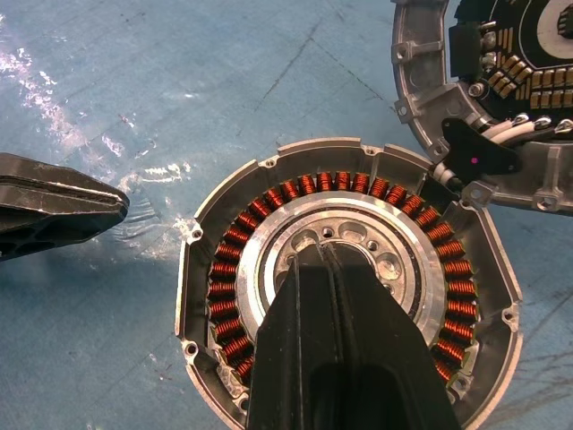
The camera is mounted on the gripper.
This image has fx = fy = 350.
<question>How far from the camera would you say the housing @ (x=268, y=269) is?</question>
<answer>about 109 mm</answer>
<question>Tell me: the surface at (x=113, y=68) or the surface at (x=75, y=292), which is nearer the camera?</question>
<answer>the surface at (x=75, y=292)</answer>
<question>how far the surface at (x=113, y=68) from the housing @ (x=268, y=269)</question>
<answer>about 165 mm</answer>
